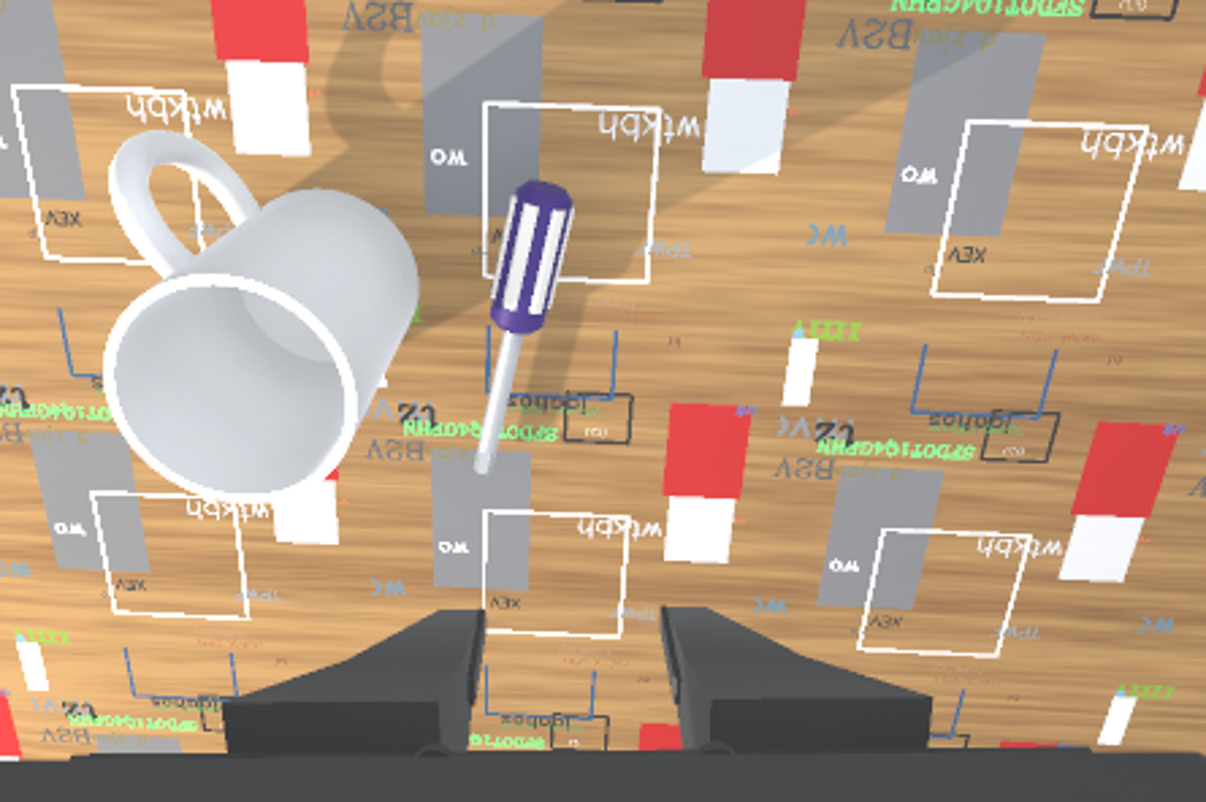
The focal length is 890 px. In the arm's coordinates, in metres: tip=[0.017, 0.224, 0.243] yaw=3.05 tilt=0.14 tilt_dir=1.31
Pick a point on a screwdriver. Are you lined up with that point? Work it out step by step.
Screwdriver: at (521, 291)
Where the gripper would land: (578, 295)
Error right in the picture ≈ -0.020 m
Error up in the picture ≈ 0.008 m
Picture right, in the arm's axes = (cos(yaw), sin(yaw)) = (cos(3.05), sin(3.05)) = (-0.996, 0.091)
Picture up, in the arm's axes = (-sin(yaw), cos(yaw)) = (-0.091, -0.996)
Move = error right × picture right + error up × picture up = -0.020 × (-0.996, 0.091) + 0.008 × (-0.091, -0.996) = (0.019, -0.010) m
Goal = tip + move = (0.017, 0.224) + (0.019, -0.010) = (0.036, 0.214) m
Distance to move = √(0.019² + (-0.010)²) = 0.021 m
Lined up (within 0.02 m)? 0.021 ≥ 0.02, so no
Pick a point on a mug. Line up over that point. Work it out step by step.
Mug: at (239, 353)
Where the gripper would land: (578, 295)
Error right in the picture ≈ -0.119 m
Error up in the picture ≈ -0.011 m
Picture right, in the arm's axes = (cos(yaw), sin(yaw)) = (cos(3.05), sin(3.05)) = (-0.996, 0.091)
Picture up, in the arm's axes = (-sin(yaw), cos(yaw)) = (-0.091, -0.996)
Move = error right × picture right + error up × picture up = -0.119 × (-0.996, 0.091) + (-0.011) × (-0.091, -0.996) = (0.120, 0.000) m
Goal = tip + move = (0.017, 0.224) + (0.120, 0.000) = (0.137, 0.224) m
Distance to move = √(0.120² + 0.000²) = 0.120 m
Lined up before moving (within 0.02 m)? 0.120 ≥ 0.02, so no
